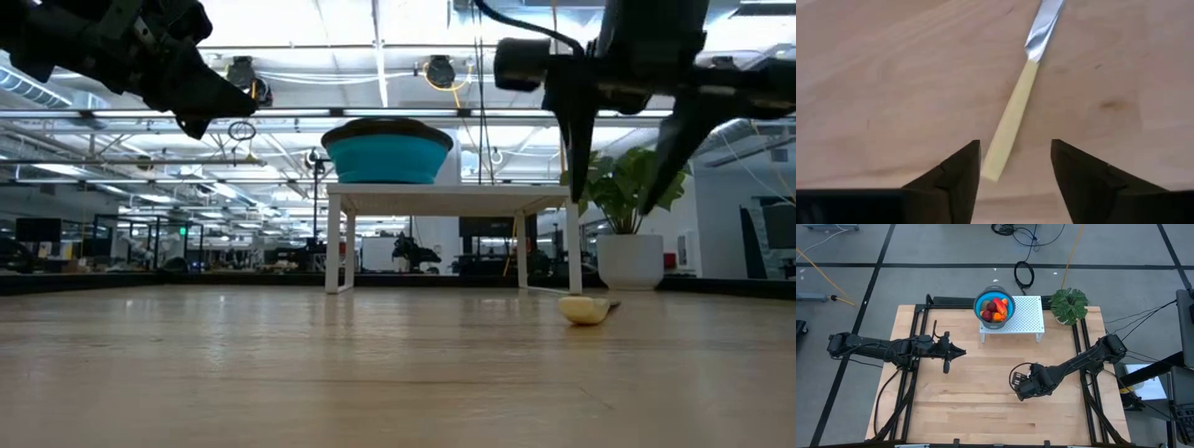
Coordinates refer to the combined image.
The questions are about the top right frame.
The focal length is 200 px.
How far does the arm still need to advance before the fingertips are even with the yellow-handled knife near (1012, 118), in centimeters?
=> ~6.9 cm.
